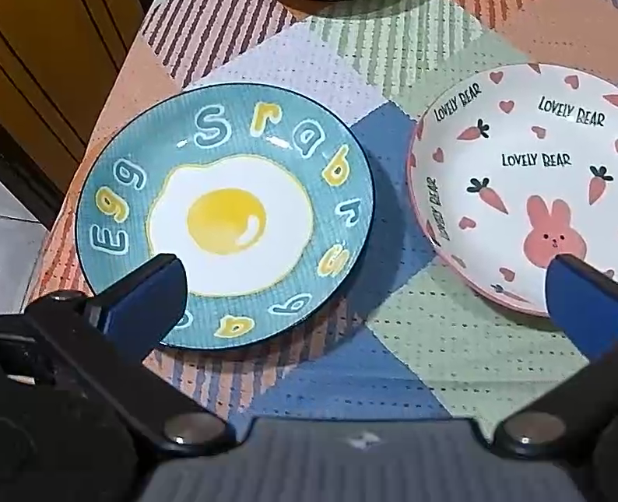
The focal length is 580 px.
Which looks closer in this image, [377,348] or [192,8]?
[377,348]

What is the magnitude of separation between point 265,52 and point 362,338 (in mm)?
257

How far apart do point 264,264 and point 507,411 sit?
0.569 feet

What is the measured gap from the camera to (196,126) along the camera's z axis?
0.415m

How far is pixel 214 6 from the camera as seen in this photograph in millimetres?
498

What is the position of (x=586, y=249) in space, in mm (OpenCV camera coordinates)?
(180, 5, 351)

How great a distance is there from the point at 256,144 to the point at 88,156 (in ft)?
0.449

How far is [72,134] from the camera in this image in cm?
69.9

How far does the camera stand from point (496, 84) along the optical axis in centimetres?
39.7

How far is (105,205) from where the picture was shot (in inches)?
15.12

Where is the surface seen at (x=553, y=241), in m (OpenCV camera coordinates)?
(0.158, -0.002, 0.356)

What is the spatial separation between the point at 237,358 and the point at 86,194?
0.148 m

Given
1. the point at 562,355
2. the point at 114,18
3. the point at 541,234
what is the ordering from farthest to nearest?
the point at 114,18, the point at 541,234, the point at 562,355

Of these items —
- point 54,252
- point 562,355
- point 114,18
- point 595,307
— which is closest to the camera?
point 595,307

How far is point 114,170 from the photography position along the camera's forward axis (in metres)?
0.393

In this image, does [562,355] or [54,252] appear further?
[54,252]

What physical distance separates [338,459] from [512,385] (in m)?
0.292

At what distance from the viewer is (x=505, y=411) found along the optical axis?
31.6cm

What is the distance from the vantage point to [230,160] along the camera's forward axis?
409mm

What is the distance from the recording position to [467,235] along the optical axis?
1.192 feet

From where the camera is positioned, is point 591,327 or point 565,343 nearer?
point 591,327

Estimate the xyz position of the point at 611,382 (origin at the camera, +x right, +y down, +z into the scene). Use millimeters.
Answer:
(40, 20, 71)

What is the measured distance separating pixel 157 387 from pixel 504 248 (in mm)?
317
